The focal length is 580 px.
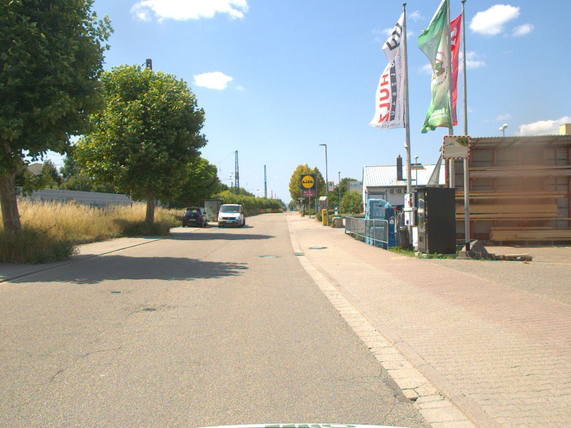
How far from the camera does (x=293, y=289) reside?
1146cm

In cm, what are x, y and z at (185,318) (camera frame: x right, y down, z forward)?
(-143, 141, 816)

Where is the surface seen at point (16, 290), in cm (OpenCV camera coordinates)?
(-515, 141, 1102)

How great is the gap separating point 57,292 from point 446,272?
26.9 ft

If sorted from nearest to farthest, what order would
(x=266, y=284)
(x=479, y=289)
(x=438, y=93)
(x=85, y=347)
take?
(x=85, y=347) → (x=479, y=289) → (x=266, y=284) → (x=438, y=93)

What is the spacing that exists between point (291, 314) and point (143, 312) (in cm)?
228

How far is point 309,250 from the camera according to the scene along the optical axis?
72.7ft

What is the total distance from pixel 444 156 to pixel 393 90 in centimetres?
408

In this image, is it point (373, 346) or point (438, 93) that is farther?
point (438, 93)

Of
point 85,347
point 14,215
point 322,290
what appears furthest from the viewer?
point 14,215

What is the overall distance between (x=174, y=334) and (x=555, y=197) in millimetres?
32173

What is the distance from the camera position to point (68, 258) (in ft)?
57.7

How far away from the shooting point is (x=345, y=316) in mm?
8541

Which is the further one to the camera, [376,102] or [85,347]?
[376,102]

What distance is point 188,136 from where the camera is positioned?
32.8m

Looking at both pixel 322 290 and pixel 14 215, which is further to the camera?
pixel 14 215

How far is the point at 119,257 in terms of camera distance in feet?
61.4

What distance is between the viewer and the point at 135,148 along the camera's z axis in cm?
3082

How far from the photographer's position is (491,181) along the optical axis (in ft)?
114

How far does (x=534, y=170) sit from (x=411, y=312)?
28.0m

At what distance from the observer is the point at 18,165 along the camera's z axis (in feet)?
50.9

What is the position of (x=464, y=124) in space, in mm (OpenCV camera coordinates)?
(6077, -2912, 19634)

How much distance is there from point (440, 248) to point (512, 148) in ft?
66.6
